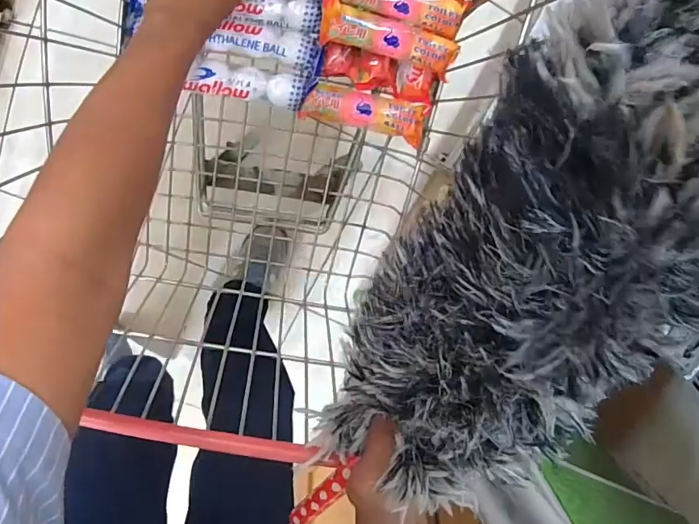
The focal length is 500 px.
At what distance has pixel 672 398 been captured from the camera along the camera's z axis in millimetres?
649

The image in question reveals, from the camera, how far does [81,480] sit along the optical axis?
42.0cm

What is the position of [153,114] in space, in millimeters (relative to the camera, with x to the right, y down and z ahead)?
(-112, -92, 270)

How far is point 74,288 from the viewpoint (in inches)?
7.14

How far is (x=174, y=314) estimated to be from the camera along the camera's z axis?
0.826 meters

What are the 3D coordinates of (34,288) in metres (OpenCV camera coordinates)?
(-0.123, 0.006, 0.168)

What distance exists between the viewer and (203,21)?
1.147 ft

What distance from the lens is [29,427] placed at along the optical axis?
14.2cm

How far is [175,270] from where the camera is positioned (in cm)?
90.2

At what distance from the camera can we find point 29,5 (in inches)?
29.58

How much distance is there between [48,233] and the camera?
18.0 cm
